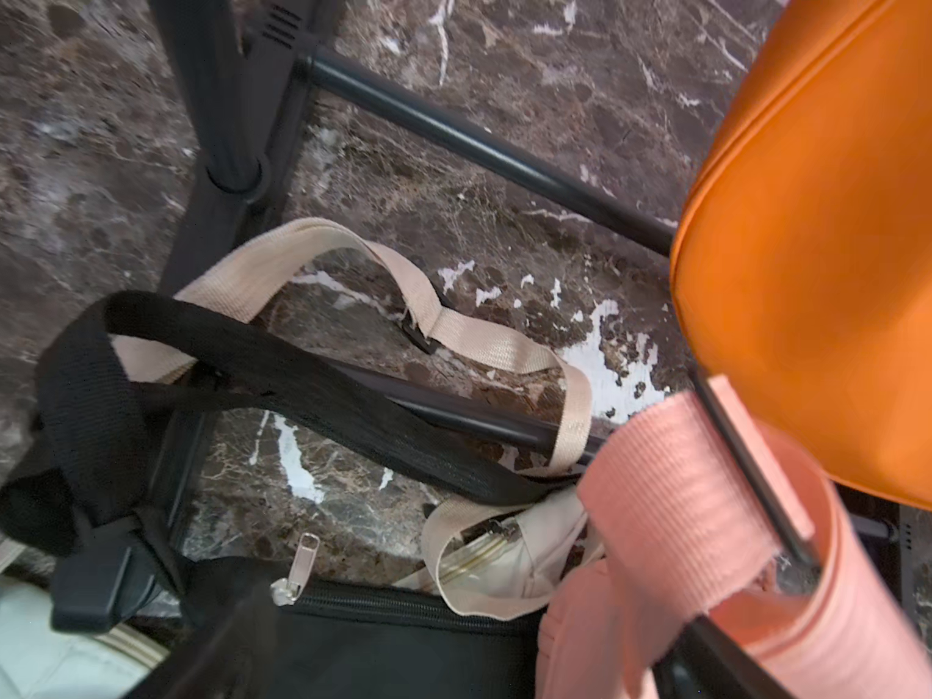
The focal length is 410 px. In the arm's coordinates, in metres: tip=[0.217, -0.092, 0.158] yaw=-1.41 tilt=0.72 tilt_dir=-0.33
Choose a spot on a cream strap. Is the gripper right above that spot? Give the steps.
Cream strap: pixel (243, 281)
Spot straight below the gripper: (356, 501)
Error right in the picture ≈ -0.061 m
Error up in the picture ≈ 0.100 m
Picture right, in the arm's axes = (cos(yaw), sin(yaw)) = (cos(-1.41), sin(-1.41)) = (0.160, -0.987)
Picture up, in the arm's axes = (-sin(yaw), cos(yaw)) = (0.987, 0.160)
Move = error right × picture right + error up × picture up = -0.061 × (0.160, -0.987) + 0.100 × (0.987, 0.160) = (0.089, 0.076) m
Goal = tip + move = (0.217, -0.092) + (0.089, 0.076) = (0.306, -0.016) m
Length of the move = √(0.089² + 0.076²) = 0.117 m
Lined up (within 0.02 m)? 0.117 ≥ 0.02, so no
